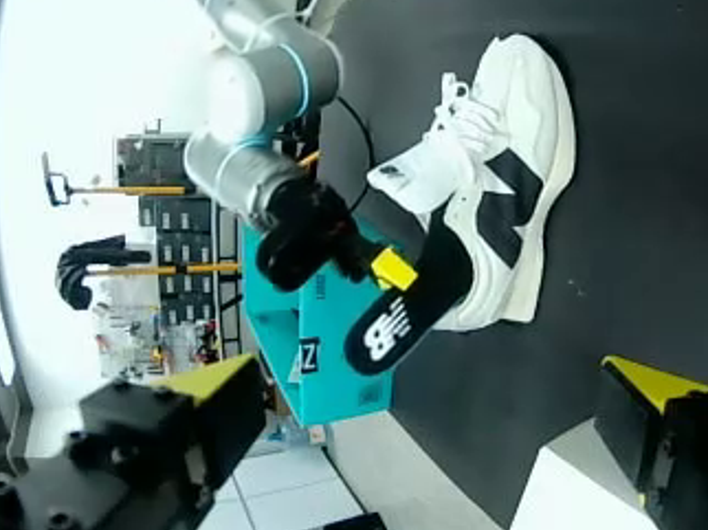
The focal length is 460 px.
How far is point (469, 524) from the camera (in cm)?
176.4
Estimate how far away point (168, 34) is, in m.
2.718
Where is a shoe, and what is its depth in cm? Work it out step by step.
Position in the image: (524, 163)
Edge pixels: (480, 328), (539, 46)
Apparent span = √((539 − 480)² + (328 − 46)²) = 288 px
Physical span ≈ 27.0 cm
Depth = focal length × physical span / apparent span = 460 × 27.0 / 288 = 43.1 cm
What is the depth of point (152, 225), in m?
2.743
